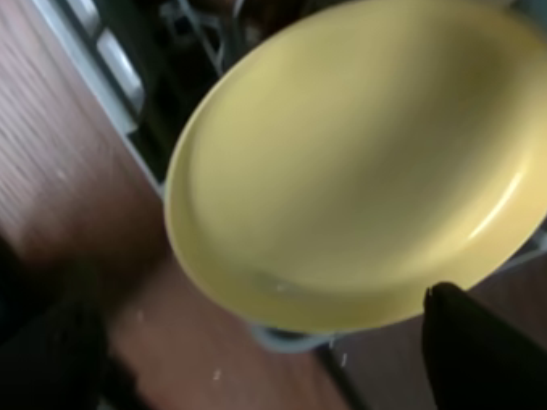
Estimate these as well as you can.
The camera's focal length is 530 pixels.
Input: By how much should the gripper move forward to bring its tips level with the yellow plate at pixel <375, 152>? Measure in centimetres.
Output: 14.4
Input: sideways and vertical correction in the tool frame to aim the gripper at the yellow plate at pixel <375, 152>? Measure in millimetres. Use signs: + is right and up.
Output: +56, -45
